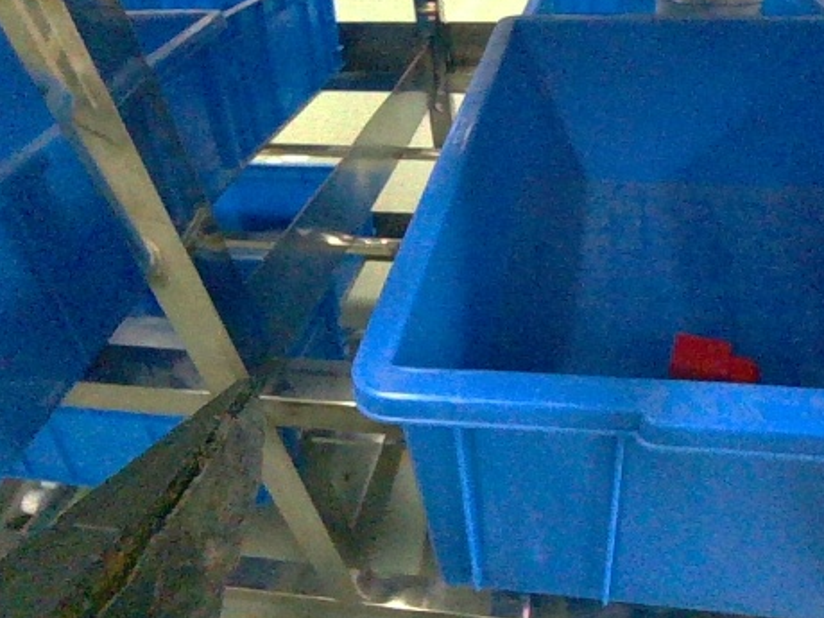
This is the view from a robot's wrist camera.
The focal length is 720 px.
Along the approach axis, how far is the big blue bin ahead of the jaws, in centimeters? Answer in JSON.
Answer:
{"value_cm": 12.3}
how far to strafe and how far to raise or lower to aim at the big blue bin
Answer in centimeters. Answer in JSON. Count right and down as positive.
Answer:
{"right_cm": 3.7, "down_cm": 12.1}
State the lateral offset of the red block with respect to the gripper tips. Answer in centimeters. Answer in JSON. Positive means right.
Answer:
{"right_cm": 12.4}
